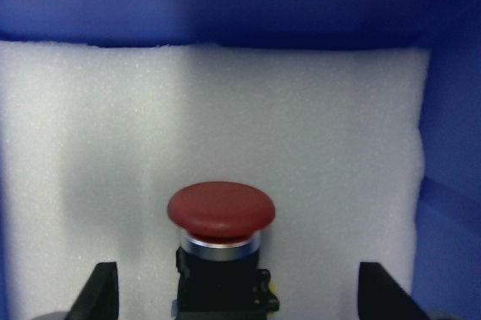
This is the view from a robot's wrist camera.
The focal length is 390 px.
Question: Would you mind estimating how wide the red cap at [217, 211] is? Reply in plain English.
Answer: The width across the red cap at [217, 211] works out to 3.7 centimeters.

